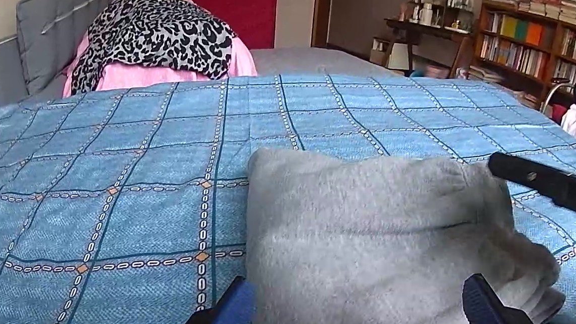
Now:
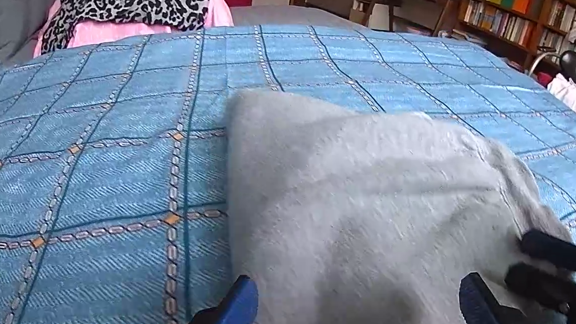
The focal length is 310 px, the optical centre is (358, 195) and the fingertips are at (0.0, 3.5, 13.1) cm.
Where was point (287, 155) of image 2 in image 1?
[297, 208]
